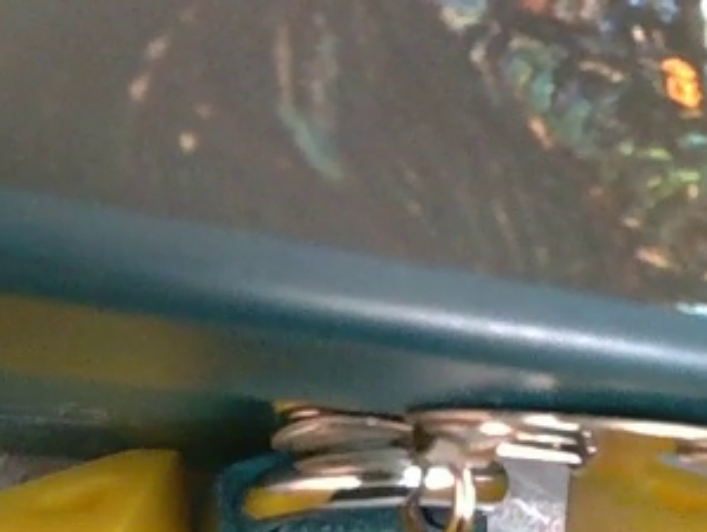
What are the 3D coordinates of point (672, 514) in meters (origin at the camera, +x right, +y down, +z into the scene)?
(0.026, 0.020, 0.079)

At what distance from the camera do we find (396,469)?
7.8cm

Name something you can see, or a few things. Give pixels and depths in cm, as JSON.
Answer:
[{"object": "metal hasp", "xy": [426, 436], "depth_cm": 7.5}, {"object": "padlock", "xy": [332, 530], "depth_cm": 8.9}]

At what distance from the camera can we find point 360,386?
0.064 metres

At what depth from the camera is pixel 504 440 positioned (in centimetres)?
7.4

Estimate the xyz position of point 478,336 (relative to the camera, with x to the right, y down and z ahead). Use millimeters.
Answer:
(7, 4, 56)

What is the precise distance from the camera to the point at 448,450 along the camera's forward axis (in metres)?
0.076

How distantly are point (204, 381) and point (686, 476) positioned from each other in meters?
0.045

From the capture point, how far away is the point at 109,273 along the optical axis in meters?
0.049

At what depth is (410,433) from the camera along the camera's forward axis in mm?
76

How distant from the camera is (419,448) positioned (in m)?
0.076

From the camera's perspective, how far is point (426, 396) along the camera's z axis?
2.59 inches
